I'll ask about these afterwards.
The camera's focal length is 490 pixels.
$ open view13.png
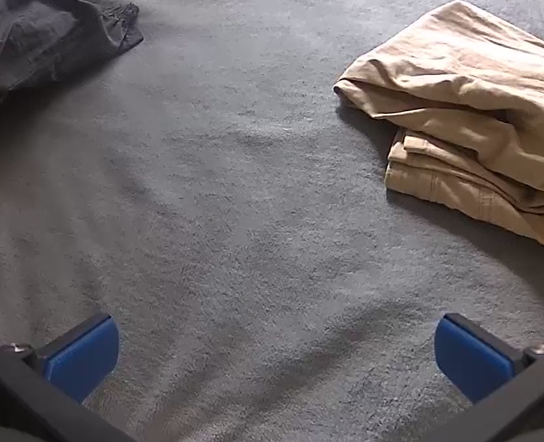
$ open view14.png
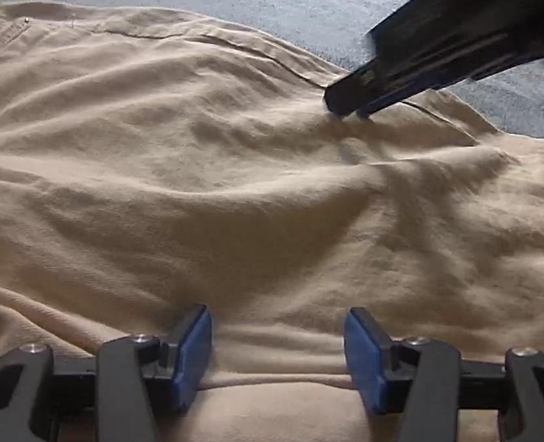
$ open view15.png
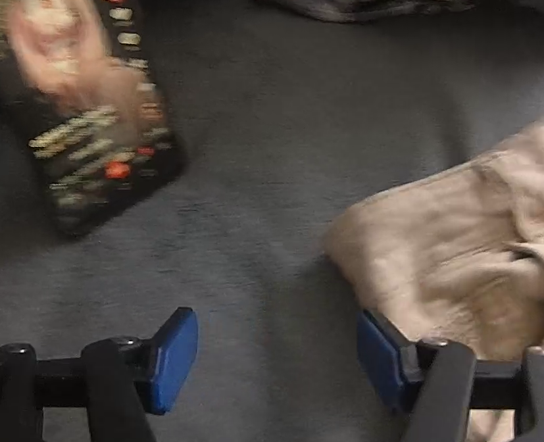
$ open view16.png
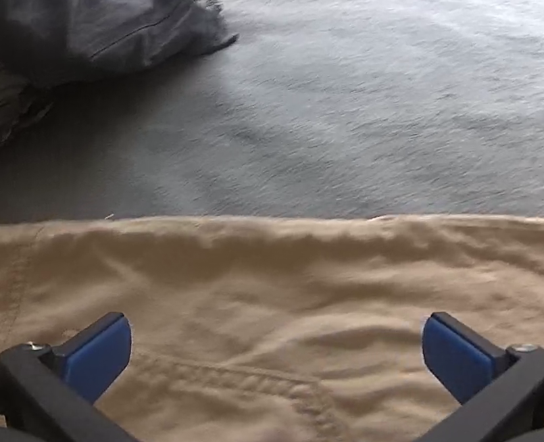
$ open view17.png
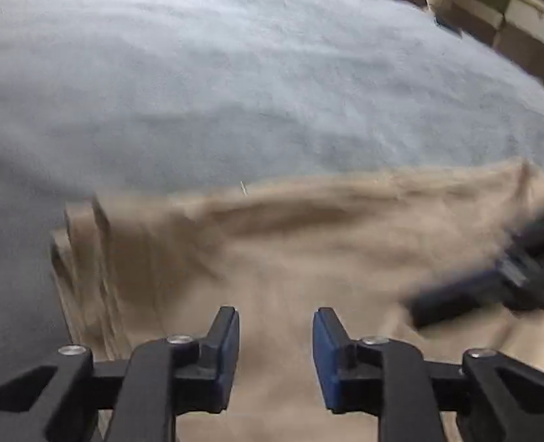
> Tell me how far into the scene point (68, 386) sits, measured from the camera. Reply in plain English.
The distance from the camera to point (68, 386) is 0.077m.
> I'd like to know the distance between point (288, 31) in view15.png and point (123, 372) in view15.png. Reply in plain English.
Point (288, 31) in view15.png and point (123, 372) in view15.png sit about 0.263m from each other.
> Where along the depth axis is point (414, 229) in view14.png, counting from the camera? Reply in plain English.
Point (414, 229) in view14.png is at a depth of 0.203m.
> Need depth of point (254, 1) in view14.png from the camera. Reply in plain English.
The z-distance from the camera to point (254, 1) in view14.png is 0.367m.
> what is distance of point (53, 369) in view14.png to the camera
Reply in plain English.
The camera sees point (53, 369) in view14.png at a depth of 0.090m.
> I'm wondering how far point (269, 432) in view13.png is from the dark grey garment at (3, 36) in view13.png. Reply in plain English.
Taking depth into account, the dark grey garment at (3, 36) in view13.png and point (269, 432) in view13.png are 0.435m apart.
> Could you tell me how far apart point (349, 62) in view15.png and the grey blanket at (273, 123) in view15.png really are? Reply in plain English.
Measured point to point, point (349, 62) in view15.png and the grey blanket at (273, 123) in view15.png are 0.068m apart.
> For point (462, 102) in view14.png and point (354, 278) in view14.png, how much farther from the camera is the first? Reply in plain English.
Seen from the camera, point (462, 102) in view14.png lies further off than point (354, 278) in view14.png by about 0.133m.
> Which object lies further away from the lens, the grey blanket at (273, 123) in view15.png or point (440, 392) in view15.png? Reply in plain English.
Comparing how far the grey blanket at (273, 123) in view15.png and point (440, 392) in view15.png are from the camera, the farther is the grey blanket at (273, 123) in view15.png.
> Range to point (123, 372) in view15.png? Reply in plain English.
Point (123, 372) in view15.png has a depth from the camera of 0.085m.
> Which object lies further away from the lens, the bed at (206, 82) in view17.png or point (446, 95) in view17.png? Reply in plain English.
Looking at the bed at (206, 82) in view17.png and point (446, 95) in view17.png, the one further back is point (446, 95) in view17.png.
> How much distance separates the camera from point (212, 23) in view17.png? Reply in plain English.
From the lens, point (212, 23) in view17.png is about 0.584m away.
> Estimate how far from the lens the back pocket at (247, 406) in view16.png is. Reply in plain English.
The depth of the back pocket at (247, 406) in view16.png is 0.176m.
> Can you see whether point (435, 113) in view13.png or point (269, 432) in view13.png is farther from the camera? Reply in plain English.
Between point (435, 113) in view13.png and point (269, 432) in view13.png, the greater distance from the camera belongs to point (435, 113) in view13.png.
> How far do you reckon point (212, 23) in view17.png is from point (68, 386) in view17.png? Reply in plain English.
Measured in 3D, the distance from point (212, 23) in view17.png to point (68, 386) in view17.png is 0.581m.
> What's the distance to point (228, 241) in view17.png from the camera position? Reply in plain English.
The range from the camera to point (228, 241) in view17.png is 0.267m.
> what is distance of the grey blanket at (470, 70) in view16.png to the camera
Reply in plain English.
The camera sees the grey blanket at (470, 70) in view16.png at a depth of 0.350m.
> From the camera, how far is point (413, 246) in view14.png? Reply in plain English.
Point (413, 246) in view14.png is at a depth of 0.195m.
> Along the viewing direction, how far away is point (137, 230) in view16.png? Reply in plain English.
The distance from the camera to point (137, 230) in view16.png comes out to 0.217m.
